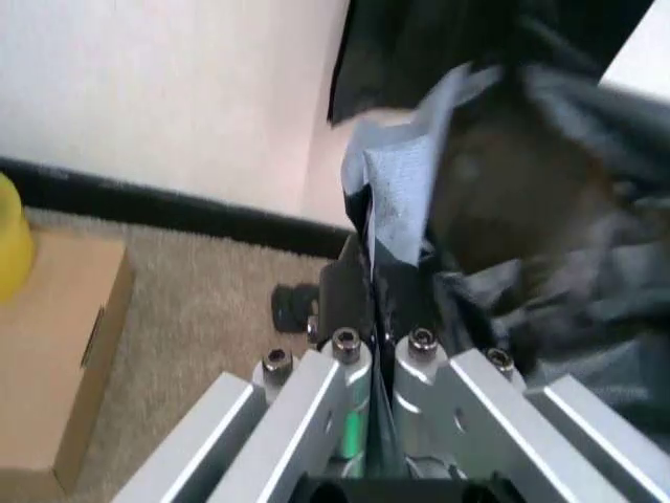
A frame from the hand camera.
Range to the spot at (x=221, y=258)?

0.484 m.

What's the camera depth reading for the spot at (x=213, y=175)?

0.446 m.

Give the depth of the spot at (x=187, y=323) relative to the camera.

0.421 m.

